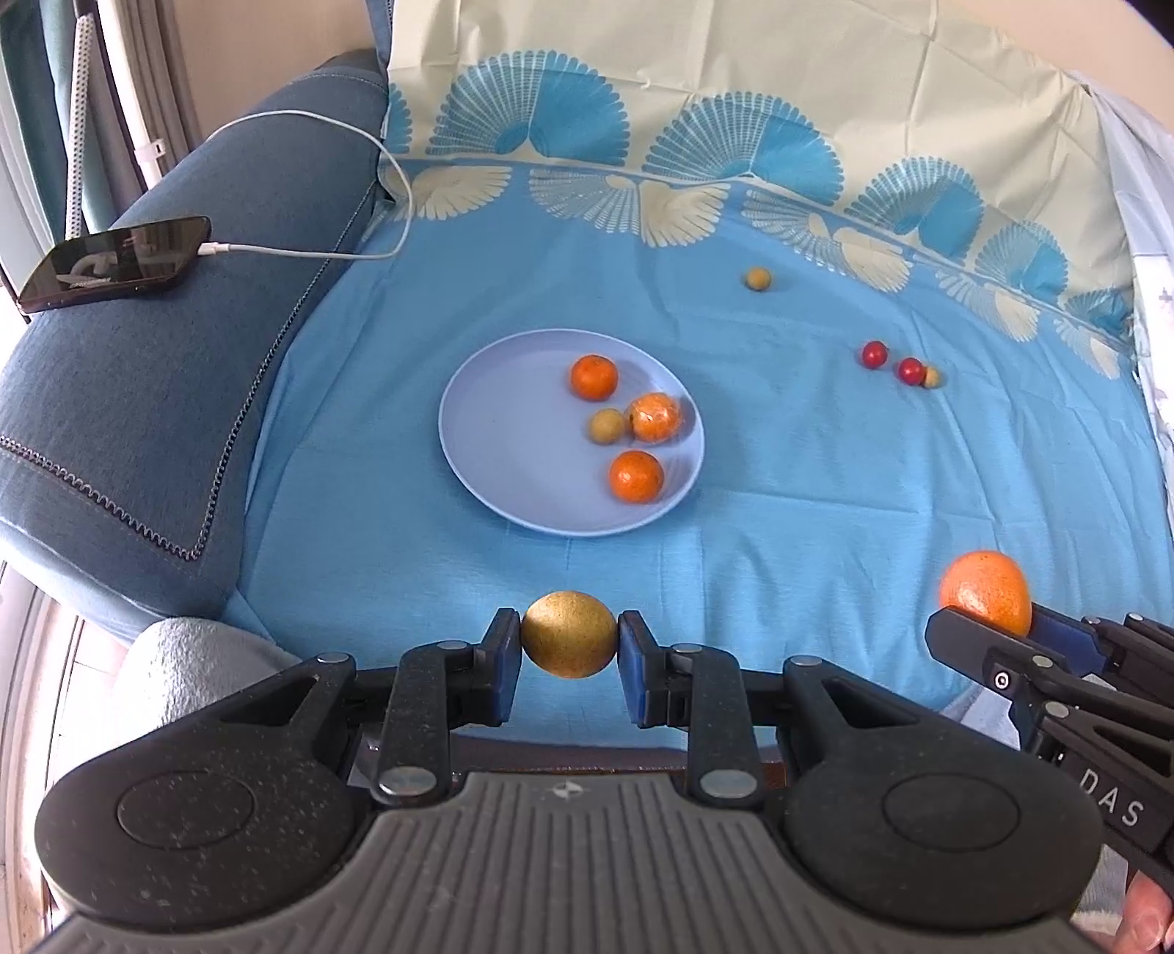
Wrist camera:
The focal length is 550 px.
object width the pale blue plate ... 7.8 inches
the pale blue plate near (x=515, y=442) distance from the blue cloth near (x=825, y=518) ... 9.9 inches
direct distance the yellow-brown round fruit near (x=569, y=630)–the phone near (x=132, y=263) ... 14.8 inches
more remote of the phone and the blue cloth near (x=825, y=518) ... The blue cloth
